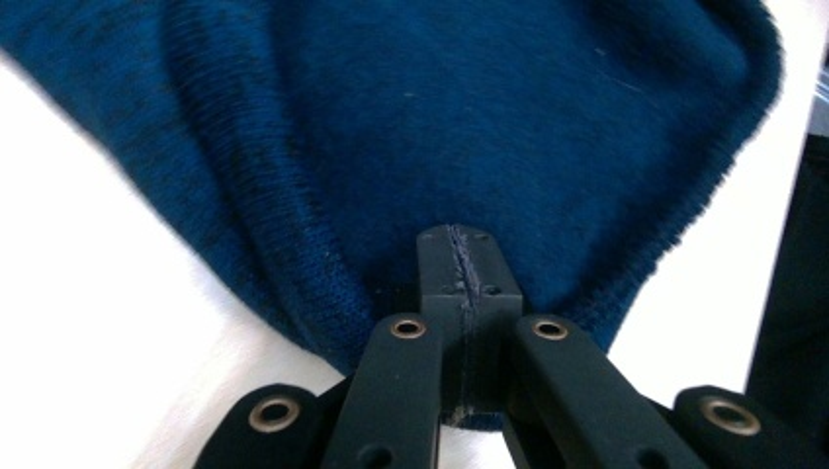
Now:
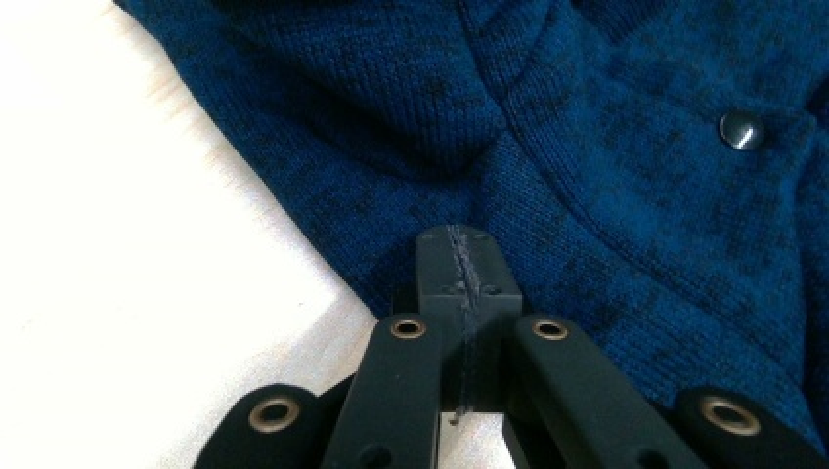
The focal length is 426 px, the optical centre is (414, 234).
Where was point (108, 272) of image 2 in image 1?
out of view
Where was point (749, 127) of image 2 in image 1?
out of view
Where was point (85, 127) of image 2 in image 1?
out of view
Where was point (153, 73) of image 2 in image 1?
out of view
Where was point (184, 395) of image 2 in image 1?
out of view
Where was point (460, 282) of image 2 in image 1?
on the gripper
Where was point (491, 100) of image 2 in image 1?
out of view
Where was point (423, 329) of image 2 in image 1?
on the gripper
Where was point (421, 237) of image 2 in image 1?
on the gripper
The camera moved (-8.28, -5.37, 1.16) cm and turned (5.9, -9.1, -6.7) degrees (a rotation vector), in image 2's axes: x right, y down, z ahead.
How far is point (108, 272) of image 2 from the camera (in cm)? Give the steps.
Match in image 1: out of view, so can't triangulate
Estimated depth ≈ 11.2 cm
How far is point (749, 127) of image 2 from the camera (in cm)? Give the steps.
Match in image 1: out of view, so can't triangulate
Estimated depth ≈ 12.9 cm
